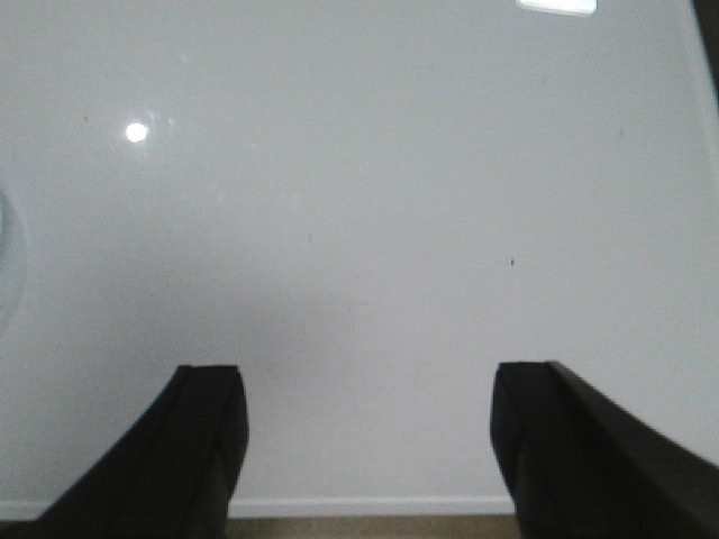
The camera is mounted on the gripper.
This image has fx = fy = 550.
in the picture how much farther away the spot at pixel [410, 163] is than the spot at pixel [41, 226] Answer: 0.061 m
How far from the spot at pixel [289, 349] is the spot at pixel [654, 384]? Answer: 0.266 m
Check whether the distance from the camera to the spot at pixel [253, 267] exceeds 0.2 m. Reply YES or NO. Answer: YES
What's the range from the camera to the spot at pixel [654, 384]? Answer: 0.406 m
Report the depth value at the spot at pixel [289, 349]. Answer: 0.375 m
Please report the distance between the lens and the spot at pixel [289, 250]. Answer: 0.398 m
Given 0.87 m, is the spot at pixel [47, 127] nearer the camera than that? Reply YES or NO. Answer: YES
